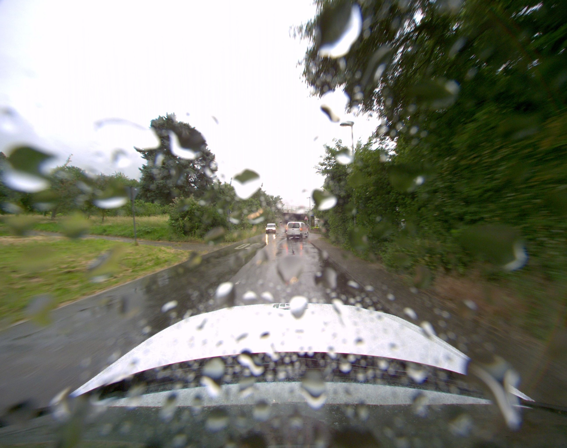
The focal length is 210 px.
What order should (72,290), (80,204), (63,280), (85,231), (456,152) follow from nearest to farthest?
(456,152) → (72,290) → (63,280) → (85,231) → (80,204)

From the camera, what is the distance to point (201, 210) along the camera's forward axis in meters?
19.0

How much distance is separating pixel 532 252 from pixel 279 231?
65.8ft

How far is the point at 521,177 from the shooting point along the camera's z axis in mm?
3043

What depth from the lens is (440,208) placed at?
15.1 feet

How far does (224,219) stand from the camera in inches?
828

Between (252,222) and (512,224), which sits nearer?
(512,224)

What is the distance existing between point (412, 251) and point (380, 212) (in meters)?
2.70

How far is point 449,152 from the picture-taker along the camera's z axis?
14.6 feet

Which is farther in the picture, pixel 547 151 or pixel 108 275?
pixel 108 275

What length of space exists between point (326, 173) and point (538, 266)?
8528 mm

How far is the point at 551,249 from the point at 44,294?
8878 mm

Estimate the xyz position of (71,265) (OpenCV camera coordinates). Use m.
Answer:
(-6.51, 1.27, 6.41)

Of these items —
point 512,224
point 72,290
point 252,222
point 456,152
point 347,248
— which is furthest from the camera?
point 252,222

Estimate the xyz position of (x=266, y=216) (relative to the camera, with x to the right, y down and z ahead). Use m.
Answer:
(-6.23, -1.98, 64.73)

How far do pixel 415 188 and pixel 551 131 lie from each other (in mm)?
2812

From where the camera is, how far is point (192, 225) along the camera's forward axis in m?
17.8

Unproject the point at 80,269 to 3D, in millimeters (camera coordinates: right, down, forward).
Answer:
(-6046, 1351, 6200)

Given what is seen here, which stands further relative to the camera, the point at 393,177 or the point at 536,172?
the point at 393,177

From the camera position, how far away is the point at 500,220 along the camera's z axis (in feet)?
11.1

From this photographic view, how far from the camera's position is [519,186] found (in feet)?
10.2

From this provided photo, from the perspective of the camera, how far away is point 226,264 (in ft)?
27.7

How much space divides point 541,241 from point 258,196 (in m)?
56.2
